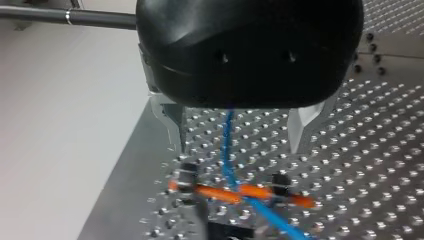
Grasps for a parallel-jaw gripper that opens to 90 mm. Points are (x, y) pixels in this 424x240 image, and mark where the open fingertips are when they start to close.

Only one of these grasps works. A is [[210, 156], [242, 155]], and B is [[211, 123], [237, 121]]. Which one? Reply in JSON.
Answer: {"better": "A", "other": "misses"}

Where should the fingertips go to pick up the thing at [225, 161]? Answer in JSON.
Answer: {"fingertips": [[212, 153], [241, 152]]}

